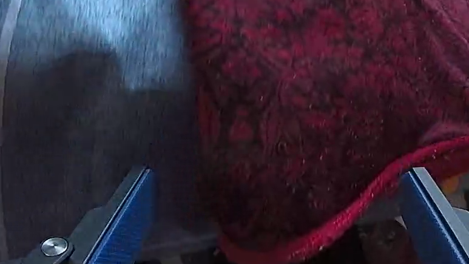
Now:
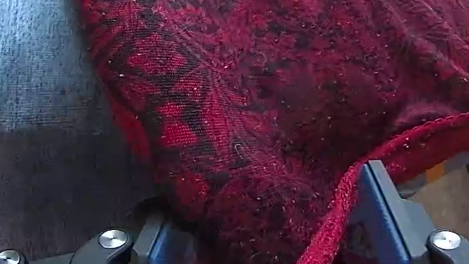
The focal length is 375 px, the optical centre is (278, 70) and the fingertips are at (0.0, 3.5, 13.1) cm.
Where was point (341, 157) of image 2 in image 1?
[384, 156]
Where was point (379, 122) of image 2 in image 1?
[415, 133]
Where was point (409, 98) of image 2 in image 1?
[439, 116]
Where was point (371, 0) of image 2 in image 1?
[417, 28]
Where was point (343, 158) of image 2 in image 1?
[385, 158]
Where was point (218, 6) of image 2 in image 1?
[296, 23]
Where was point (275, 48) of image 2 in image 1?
[347, 57]
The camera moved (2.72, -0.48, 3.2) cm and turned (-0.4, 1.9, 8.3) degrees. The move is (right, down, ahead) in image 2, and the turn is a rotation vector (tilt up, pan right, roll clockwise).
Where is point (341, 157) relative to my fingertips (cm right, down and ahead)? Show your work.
Same point in image 1: (384, 156)
Lens distortion: too large to triangulate
Estimated depth ≈ 16.1 cm
Right of the camera = (x - centre x) × depth / focal length = (341 - 278) × 16.1 / 375 = 2.7 cm
Down from the camera = (y - centre y) × depth / focal length = (157 - 70) × 16.1 / 375 = 3.7 cm
Offset = (right, down, depth) - fingertips = (2.7, 3.7, 16.1) - (0.0, 3.5, 13.1) = (2.7, 0.2, 3.0) cm
Between the fingers? no
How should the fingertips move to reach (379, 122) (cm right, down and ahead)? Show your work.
Same point in image 1: (415, 133)
Lens distortion: too large to triangulate
Estimated depth ≈ 18.4 cm
Right of the camera ≈ 5.1 cm
Down from the camera ≈ 2.6 cm
Offset = (right, down, depth) - fingertips = (5.1, 2.6, 18.4) - (0.0, 3.5, 13.1) = (5.1, -0.9, 5.3) cm
Between the fingers? no
